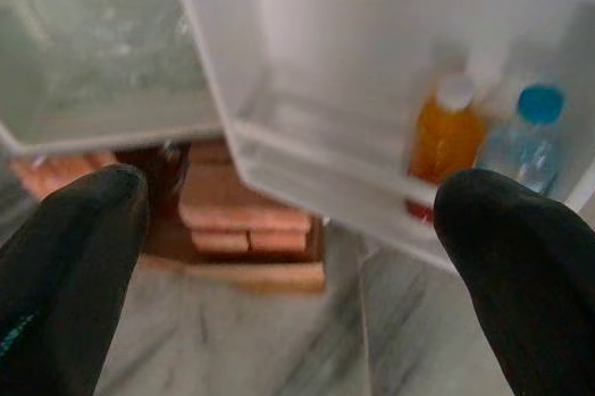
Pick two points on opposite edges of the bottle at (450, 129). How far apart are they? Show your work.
Actual size ≈ 5.7 cm
Opposite edges: (417, 123), (483, 135)
Size in pixels = √((483 - 417)² + (135 - 123)²) = 67 px
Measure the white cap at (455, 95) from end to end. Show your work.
Actual size ≈ 3.0 cm
Opposite edges: (455, 75), (455, 110)
Size in pixels = 110 - 75 = 35 px
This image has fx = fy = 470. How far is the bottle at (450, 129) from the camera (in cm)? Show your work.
Distance from the camera = focal length · actual size / size in pixels = 470 · 5.7 / 67 = 40.0 cm
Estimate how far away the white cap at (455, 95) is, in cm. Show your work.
Distance from the camera = focal length · actual size / size in pixels = 470 · 3.0 / 35 = 40.3 cm
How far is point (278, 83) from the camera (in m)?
0.56
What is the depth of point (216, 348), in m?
0.79
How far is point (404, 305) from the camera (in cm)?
78.8
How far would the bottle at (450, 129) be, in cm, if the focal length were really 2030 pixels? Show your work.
Distance from the camera = focal length · actual size / size in pixels = 2030 · 5.7 / 67 = 172.7 cm
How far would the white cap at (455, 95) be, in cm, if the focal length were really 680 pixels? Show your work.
Distance from the camera = focal length · actual size / size in pixels = 680 · 3.0 / 35 = 58.3 cm
